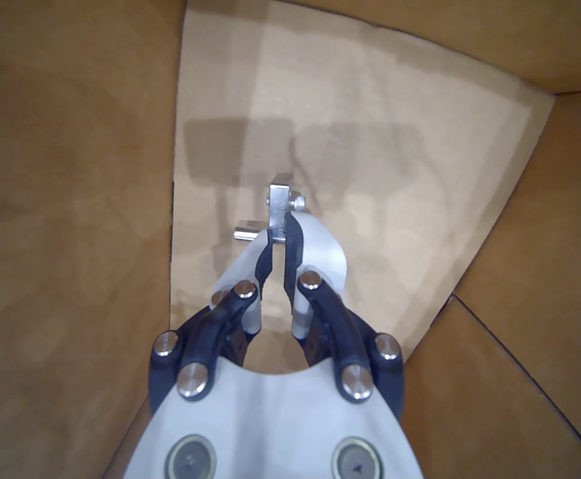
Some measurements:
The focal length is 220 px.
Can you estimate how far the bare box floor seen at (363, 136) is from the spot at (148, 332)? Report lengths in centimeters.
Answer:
20.1 cm
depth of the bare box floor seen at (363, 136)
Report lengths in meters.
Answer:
0.124 m
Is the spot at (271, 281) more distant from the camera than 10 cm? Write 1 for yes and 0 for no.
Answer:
1
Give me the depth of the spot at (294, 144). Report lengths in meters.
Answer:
0.129 m
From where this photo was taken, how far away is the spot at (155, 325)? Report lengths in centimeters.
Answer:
16.8 cm
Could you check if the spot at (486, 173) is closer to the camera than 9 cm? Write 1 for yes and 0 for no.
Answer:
0
